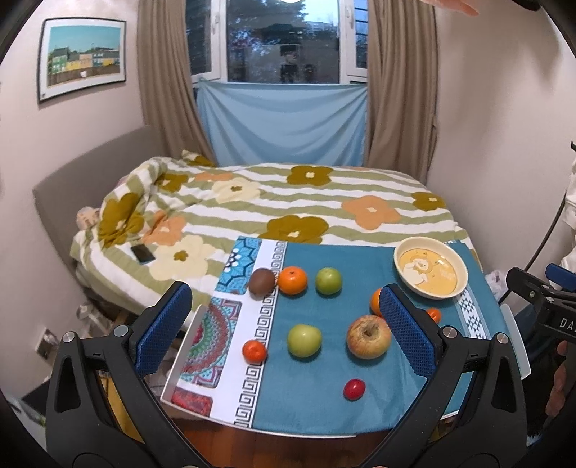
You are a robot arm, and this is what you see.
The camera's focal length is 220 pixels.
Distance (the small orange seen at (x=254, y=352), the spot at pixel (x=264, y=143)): 159 centimeters.
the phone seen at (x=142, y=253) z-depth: 77 centimeters.
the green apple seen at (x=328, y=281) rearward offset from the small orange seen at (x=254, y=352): 11 centimeters.
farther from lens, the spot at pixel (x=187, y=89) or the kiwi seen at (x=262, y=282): The spot at pixel (x=187, y=89).
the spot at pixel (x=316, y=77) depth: 138 centimeters.
